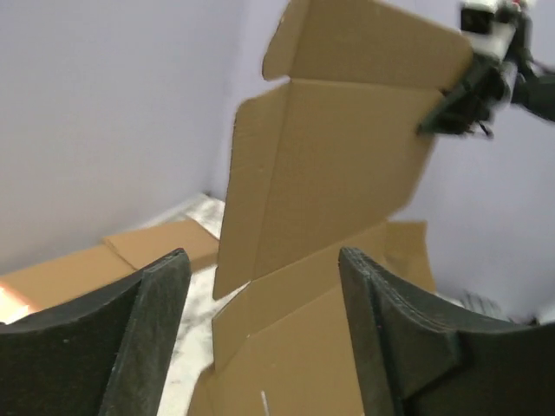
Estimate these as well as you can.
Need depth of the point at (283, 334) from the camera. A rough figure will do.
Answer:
37 cm
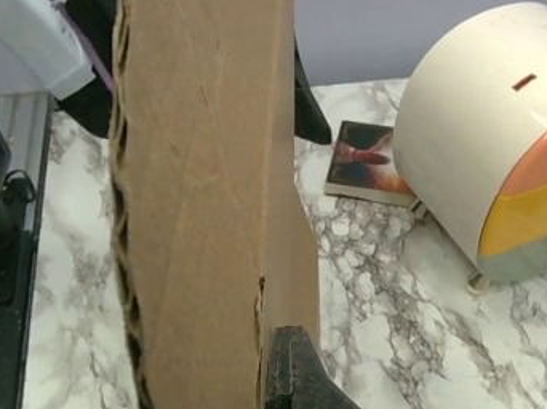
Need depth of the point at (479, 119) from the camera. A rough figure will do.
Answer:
58 cm
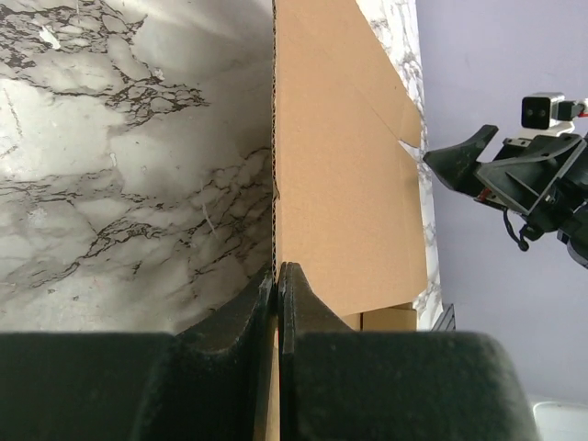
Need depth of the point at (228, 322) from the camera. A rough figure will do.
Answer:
8 cm
